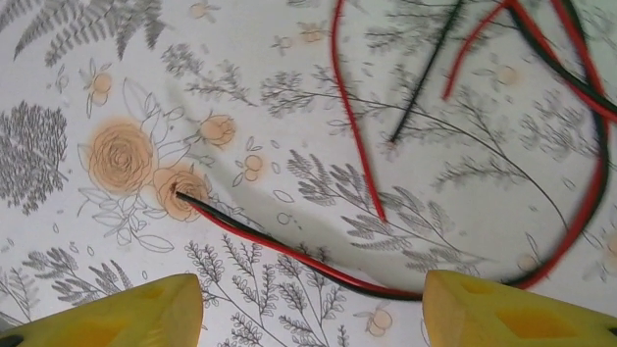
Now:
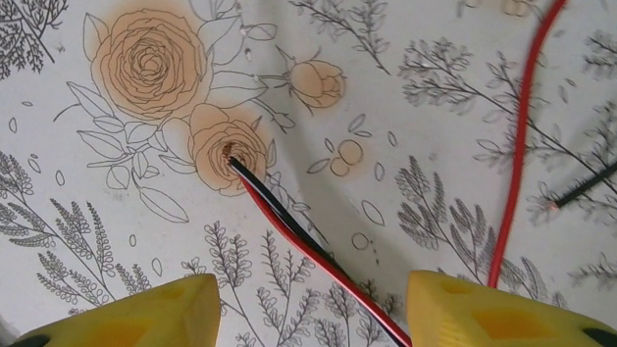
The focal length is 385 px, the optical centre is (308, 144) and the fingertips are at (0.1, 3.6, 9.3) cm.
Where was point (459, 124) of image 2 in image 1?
[311, 118]
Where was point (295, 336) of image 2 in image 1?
[269, 303]
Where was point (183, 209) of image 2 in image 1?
[168, 241]
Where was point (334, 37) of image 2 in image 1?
[217, 99]
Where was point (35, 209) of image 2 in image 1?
[82, 277]
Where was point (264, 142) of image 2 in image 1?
[201, 178]
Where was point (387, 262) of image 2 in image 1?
[307, 225]
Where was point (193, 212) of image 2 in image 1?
[174, 240]
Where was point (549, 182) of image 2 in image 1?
[386, 130]
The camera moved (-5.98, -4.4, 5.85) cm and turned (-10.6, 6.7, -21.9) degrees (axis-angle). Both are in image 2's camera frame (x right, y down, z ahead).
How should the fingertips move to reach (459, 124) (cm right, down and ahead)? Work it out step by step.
Match in image 1: (311, 118)
Lens distortion: small
Corrected for the turn = (311, 118) rotated by (10.6, -6.7, 21.9) degrees = (290, 41)
Shift in x = 290 − 459 = -169 px
Pixels from centre = 290 − 308 = -18 px
Depth = (focal length × move right − pixels from centre × move ahead) ÷ shift = (385 × (-5.98) − (-18) × 5.85) ÷ (-169) = (-2302.3 − (-105.3)) ÷ (-169) = -2197 ÷ (-169) = 13.0 cm
Right of the camera = (x − centre x) × depth ÷ focal length = (459 − 308) × 13.0 ÷ 385 = 5.1 cm
Down from the camera = (y − centre y) × depth ÷ focal length = (124 − 144) × 13.0 ÷ 385 = -0.7 cm
Offset = (right, down, depth) − fingertips = (5.1, -0.7, 13.0) − (0.1, 3.6, 9.3) = (5.0, -4.3, 3.7) cm
Between the fingers? no
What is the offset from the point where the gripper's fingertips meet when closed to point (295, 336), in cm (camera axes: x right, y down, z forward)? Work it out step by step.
Match in image 1: (269, 303)
Lens distortion: small
Corrected for the turn = (269, 303) rotated by (10.6, -6.7, 21.9) degrees = (185, 196)
Shift in y = 196 − 336 = -140 px
Pixels from centre = 196 − 144 = 52 px
Depth = (focal length × move down − pixels from centre × move ahead) ÷ shift = (385 × (-4.4) − 52 × 5.85) ÷ (-140) = (-1694 − 304.2) ÷ (-140) = -1998.2 ÷ (-140) = 14.3 cm
Right of the camera = (x − centre x) × depth ÷ focal length = (295 − 308) × 14.3 ÷ 385 = -0.5 cm
Down from the camera = (y − centre y) × depth ÷ focal length = (336 − 144) × 14.3 ÷ 385 = 7.1 cm
Offset = (right, down, depth) − fingertips = (-0.5, 7.1, 14.3) − (0.1, 3.6, 9.3) = (-0.6, 3.5, 5.0) cm
Between the fingers? no
